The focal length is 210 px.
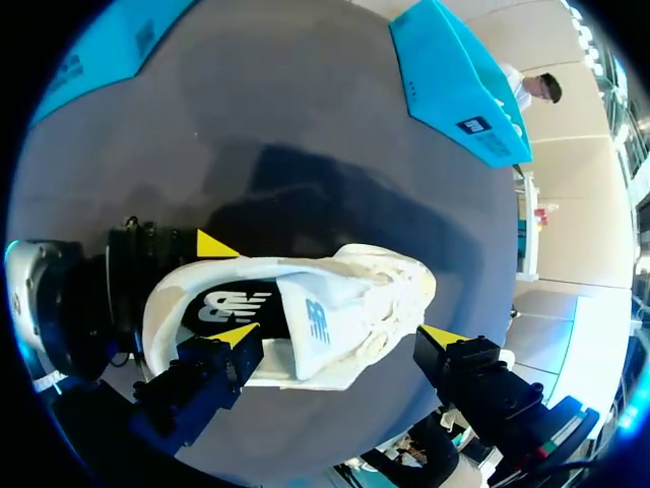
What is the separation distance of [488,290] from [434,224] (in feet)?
1.062

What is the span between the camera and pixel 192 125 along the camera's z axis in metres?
0.149

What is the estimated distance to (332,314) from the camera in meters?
0.128

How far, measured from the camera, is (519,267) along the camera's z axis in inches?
44.90

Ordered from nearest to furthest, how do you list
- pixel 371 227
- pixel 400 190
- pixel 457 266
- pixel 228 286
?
1. pixel 228 286
2. pixel 371 227
3. pixel 400 190
4. pixel 457 266

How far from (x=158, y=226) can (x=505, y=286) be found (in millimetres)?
857

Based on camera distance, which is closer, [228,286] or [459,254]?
[228,286]

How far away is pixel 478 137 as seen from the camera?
316mm

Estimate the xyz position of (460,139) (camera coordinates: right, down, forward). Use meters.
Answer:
(0.247, -0.224, 0.343)

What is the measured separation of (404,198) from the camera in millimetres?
286

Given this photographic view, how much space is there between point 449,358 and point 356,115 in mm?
280

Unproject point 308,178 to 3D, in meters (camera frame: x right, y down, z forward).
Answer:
(-0.033, -0.076, 0.216)

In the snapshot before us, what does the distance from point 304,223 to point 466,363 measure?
0.190 meters

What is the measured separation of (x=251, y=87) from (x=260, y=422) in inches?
15.90

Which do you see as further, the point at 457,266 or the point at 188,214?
the point at 457,266

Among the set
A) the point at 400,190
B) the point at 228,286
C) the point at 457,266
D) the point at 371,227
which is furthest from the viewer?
the point at 457,266

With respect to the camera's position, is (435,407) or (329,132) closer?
(329,132)

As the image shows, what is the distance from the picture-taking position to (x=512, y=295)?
640 mm

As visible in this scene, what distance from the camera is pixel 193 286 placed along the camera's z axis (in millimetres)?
95

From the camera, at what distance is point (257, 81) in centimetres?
17.5

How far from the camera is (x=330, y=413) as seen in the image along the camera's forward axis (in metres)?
0.246

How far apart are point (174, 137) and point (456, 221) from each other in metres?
0.444

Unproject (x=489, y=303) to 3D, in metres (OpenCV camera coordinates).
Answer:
(0.423, 0.151, 0.485)
